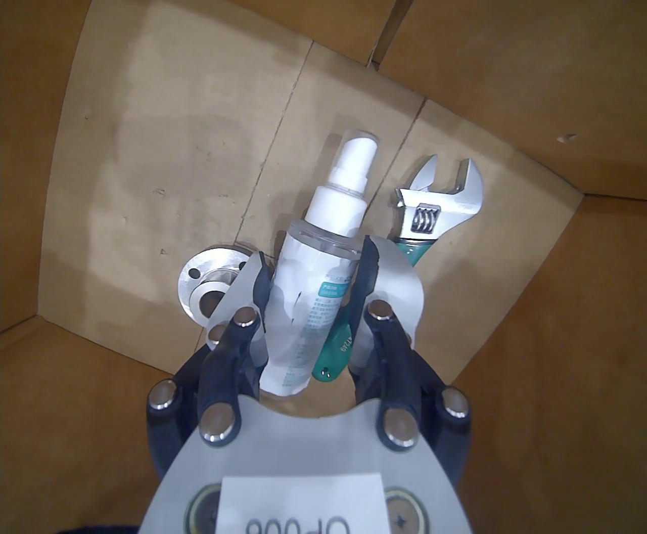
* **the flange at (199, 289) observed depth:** 12.6 cm
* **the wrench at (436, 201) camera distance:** 12.2 cm
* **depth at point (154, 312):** 15.5 cm
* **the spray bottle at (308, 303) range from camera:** 11.4 cm
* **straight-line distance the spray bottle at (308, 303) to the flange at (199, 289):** 5.8 cm
